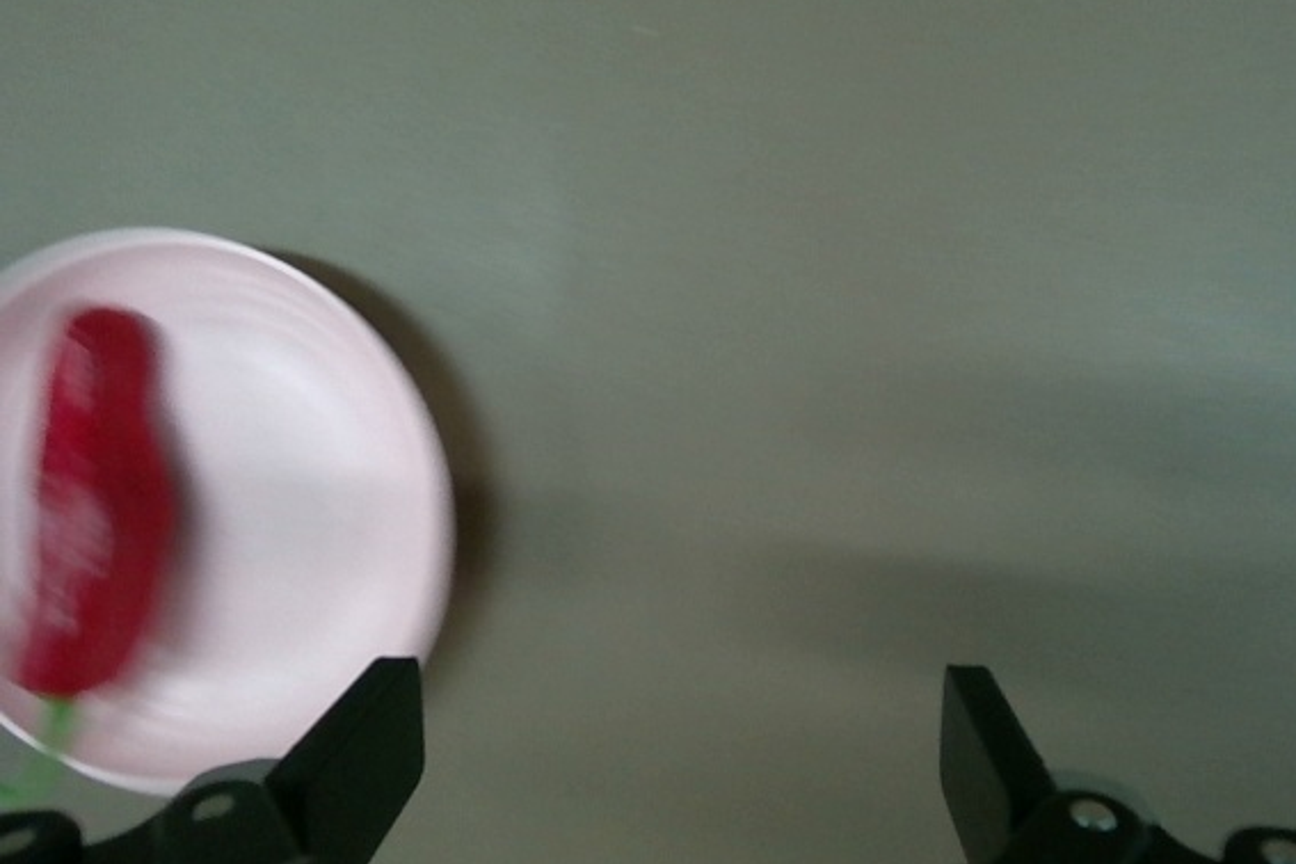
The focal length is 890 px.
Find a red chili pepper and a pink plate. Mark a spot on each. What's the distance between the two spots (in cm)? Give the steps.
Red chili pepper: at (99, 510), depth ≈ 29.4 cm
Pink plate: at (323, 510), depth ≈ 32.2 cm
Offset in the image plane ≈ 6.2 cm
Depth offset = 32.2 - 29.4 = 2.8 cm
Total distance = √(offset in the image plane² + depth offset²) = √(6.2² + 2.8²) = 6.8 cm
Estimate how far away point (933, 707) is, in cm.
32.1
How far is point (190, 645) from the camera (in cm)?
32.7
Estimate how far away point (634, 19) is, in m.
0.31
